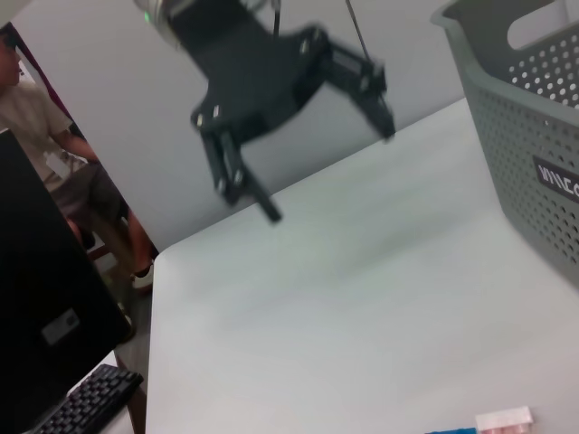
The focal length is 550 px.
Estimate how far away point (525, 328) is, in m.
0.39
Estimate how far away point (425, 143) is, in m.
0.71
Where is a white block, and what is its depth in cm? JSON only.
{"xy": [502, 419], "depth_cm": 32.4}
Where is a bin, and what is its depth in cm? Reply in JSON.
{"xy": [534, 136], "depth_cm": 34.2}
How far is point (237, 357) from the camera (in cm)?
49.4
